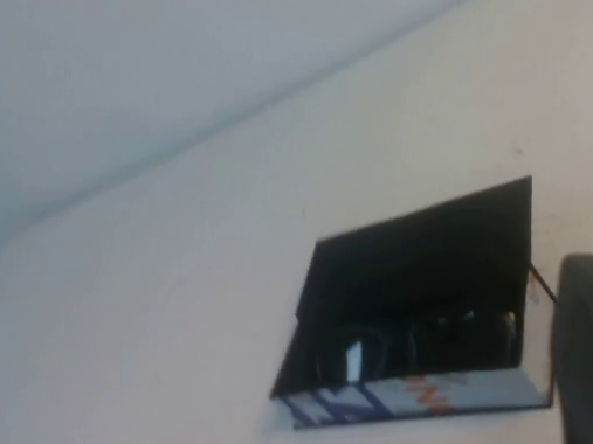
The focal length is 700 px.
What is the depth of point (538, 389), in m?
0.35
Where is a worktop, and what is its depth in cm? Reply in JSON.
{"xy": [183, 270], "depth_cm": 69.9}
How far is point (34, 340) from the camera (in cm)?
78.8
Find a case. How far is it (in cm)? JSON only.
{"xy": [421, 257], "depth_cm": 42.8}
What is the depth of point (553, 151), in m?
0.49
